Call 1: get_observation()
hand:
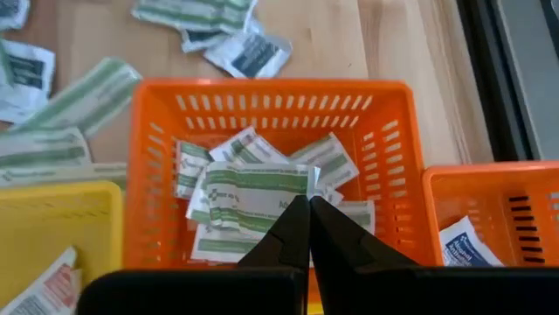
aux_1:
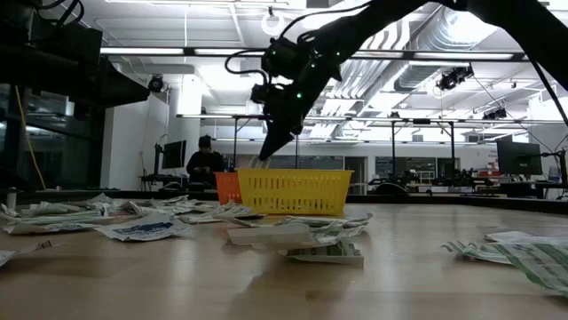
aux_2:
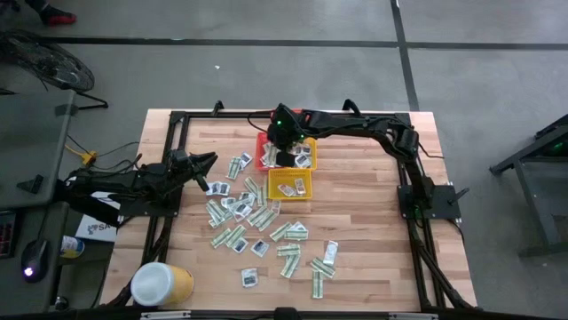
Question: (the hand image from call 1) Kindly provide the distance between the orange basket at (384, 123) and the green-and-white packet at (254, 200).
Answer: 9.3 cm

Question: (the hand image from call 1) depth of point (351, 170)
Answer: 18.7 cm

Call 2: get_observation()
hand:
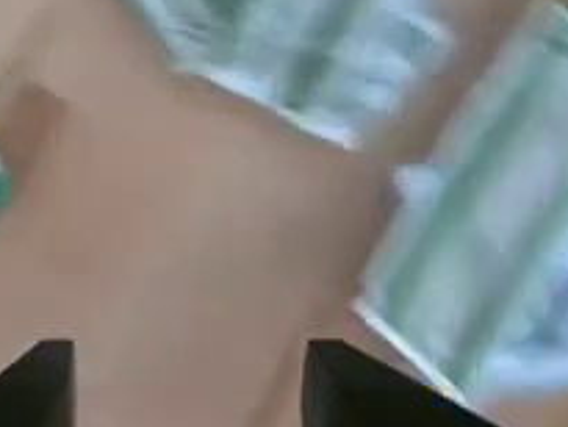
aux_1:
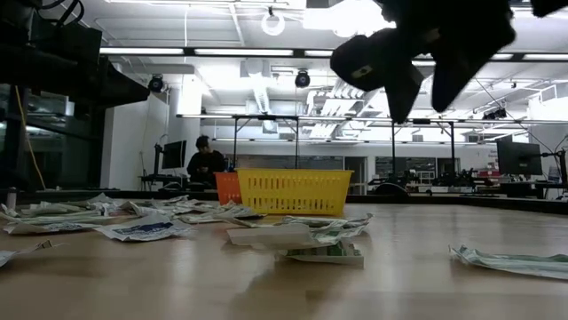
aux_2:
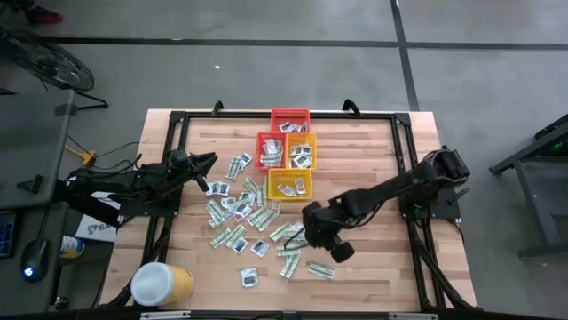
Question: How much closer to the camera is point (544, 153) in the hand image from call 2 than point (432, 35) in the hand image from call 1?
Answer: 3.3 cm

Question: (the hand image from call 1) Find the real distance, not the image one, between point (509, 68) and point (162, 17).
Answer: 27.2 cm

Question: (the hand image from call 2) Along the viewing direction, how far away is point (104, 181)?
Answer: 19.8 cm

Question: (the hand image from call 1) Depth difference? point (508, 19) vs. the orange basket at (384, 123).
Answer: 5.7 cm

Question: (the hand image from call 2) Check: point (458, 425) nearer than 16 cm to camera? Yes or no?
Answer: Yes

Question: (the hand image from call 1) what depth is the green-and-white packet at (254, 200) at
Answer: 17.1 cm

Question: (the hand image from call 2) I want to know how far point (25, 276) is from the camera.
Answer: 19.4 cm

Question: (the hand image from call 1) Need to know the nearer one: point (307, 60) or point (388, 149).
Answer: Point (388, 149)

